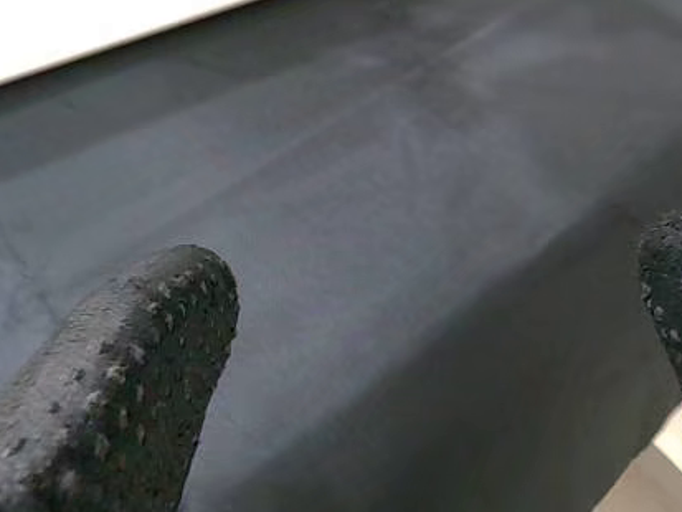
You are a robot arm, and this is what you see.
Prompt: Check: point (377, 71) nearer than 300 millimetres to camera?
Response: yes

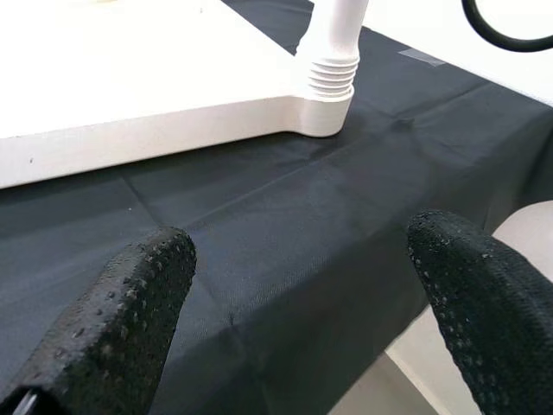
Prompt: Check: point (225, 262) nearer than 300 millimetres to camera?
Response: yes

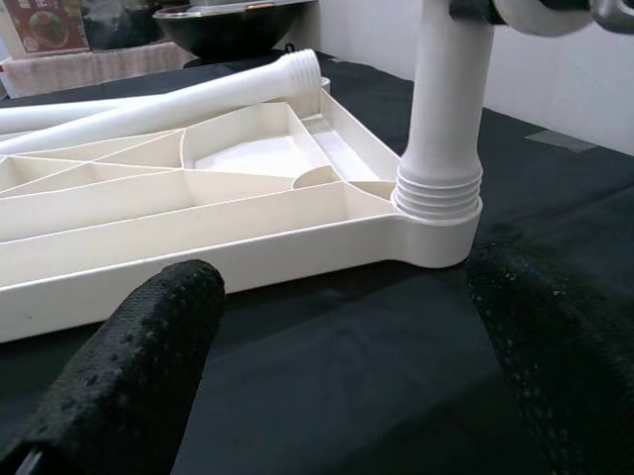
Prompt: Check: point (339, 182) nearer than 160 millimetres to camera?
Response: no

